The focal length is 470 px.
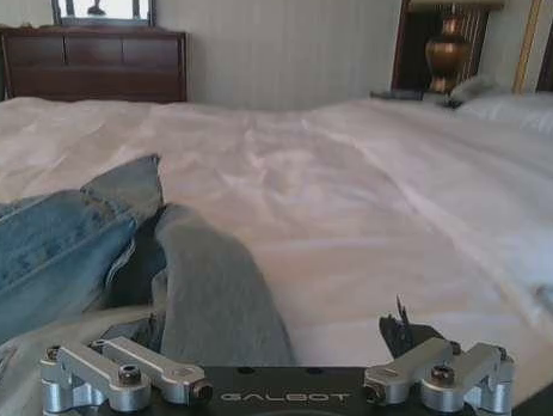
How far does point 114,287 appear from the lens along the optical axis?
36.7 cm

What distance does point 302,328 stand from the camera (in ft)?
1.349

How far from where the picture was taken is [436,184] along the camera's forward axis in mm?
714

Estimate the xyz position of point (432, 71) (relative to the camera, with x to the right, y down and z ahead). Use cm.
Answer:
(79.6, -69.9, 244.9)

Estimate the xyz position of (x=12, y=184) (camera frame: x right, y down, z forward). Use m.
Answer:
(-0.416, -0.037, 0.708)

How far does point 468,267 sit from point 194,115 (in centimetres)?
110.6

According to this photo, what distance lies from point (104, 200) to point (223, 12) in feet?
10.802

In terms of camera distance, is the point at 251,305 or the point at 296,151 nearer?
the point at 251,305

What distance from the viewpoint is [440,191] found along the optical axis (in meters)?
0.689

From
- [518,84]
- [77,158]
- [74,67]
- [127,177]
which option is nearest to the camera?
[127,177]

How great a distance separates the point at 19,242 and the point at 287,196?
0.463m

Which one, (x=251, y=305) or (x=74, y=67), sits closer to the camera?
(x=251, y=305)

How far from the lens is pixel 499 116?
159.7 cm

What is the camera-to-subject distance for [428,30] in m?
3.428

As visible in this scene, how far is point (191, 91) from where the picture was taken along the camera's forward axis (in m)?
3.517

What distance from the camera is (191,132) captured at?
1.225m

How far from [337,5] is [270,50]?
0.577m

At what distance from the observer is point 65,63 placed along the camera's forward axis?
113.47 inches

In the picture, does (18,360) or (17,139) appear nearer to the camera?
(18,360)

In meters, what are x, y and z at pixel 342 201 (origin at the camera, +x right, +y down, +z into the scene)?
(0.098, -0.010, 0.715)

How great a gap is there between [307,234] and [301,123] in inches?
36.00

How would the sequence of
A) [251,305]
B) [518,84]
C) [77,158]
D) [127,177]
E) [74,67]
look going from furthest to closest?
[74,67]
[518,84]
[77,158]
[127,177]
[251,305]

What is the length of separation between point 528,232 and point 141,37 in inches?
111.98
